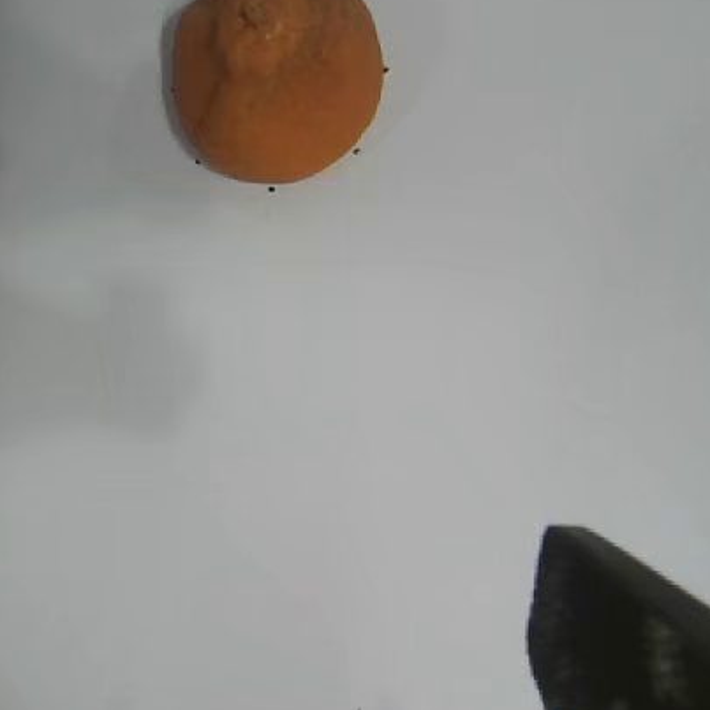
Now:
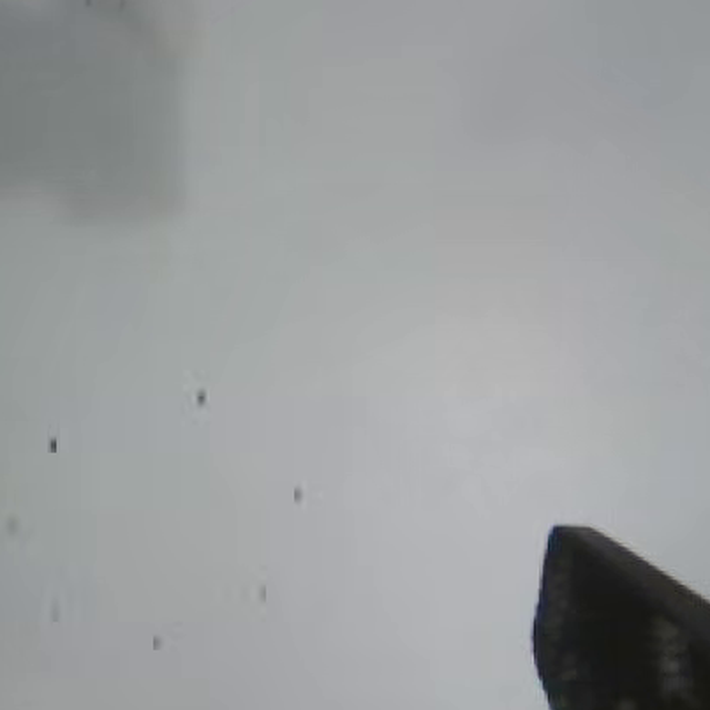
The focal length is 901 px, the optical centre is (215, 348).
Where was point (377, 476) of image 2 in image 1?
[503, 394]
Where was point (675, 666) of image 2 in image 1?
on the gripper
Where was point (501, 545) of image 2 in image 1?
[625, 470]
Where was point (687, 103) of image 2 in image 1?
out of view
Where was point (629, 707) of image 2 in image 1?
on the gripper
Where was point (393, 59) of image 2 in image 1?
[517, 27]
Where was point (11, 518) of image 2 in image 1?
[167, 413]
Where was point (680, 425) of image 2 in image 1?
out of view
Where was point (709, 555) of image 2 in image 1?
out of view
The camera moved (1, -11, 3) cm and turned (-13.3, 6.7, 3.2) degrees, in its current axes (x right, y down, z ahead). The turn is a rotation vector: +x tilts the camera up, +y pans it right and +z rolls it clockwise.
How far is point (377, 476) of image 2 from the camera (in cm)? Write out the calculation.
In image 1: (503, 394)
Lens distortion: small
With the camera's turn undone = (503, 394) rotated by (13.3, -6.7, -3.2) degrees = (390, 171)
Shift in y = 171 - 476 = -305 px
Pixels from centre = 171 - 348 = -177 px
Depth = (focal length * move down - pixels from centre * move ahead) / shift = (901 * (-11) - (-177) * 3) / (-305) = (-9911 - (-531)) / (-305) = -9380 / (-305) = 30.8 cm
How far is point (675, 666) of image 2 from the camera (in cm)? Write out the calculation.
In image 1: it moves with the camera, so can't triangulate
Depth ~ 9.2 cm
